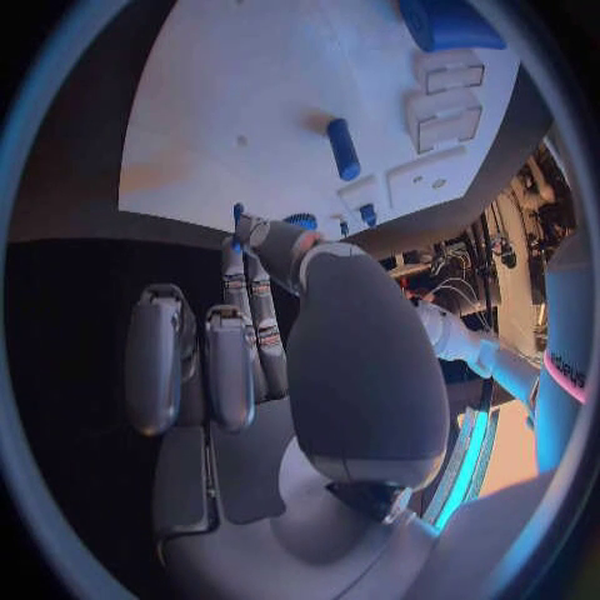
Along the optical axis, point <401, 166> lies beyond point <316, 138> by 0.036 metres.
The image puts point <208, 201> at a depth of 0.164 metres.
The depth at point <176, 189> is 0.129 metres.
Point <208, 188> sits 0.145 metres from the camera.
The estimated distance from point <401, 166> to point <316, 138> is 0.117 metres.
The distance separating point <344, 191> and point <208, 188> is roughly 0.164 metres.
